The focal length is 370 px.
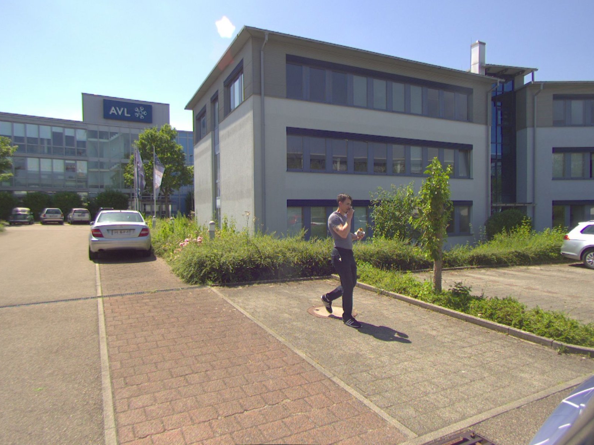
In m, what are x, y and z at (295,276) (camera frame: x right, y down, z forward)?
(-0.04, 1.14, 8.12)

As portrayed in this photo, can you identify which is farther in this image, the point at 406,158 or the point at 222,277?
the point at 406,158

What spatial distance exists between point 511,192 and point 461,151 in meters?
5.41

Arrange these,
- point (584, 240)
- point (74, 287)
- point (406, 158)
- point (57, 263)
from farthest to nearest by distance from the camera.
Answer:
point (406, 158)
point (584, 240)
point (57, 263)
point (74, 287)

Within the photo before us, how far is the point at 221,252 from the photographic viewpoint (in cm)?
757

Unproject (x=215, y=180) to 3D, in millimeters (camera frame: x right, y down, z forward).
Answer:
(-5151, -2560, 22818)

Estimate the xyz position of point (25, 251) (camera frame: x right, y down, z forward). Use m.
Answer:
(-9.67, 0.98, 12.63)

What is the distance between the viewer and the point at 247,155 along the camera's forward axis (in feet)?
55.0

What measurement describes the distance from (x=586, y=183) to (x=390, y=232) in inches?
729

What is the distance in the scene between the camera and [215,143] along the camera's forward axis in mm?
22469

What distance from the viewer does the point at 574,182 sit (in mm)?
23784

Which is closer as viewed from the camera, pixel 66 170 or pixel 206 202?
pixel 206 202

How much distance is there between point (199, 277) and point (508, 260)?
9.60 m

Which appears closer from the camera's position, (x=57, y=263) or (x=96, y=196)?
(x=57, y=263)

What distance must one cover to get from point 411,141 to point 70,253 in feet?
54.6

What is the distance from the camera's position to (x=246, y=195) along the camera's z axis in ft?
55.7

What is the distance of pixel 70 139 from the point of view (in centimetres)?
4626

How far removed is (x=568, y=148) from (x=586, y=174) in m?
2.00

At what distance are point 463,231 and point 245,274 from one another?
59.4 feet

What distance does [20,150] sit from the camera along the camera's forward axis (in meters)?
38.8

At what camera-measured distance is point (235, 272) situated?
7.49 m

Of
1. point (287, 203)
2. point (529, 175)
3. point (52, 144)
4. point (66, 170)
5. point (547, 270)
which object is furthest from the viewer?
point (66, 170)

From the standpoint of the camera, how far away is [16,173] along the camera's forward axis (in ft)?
126
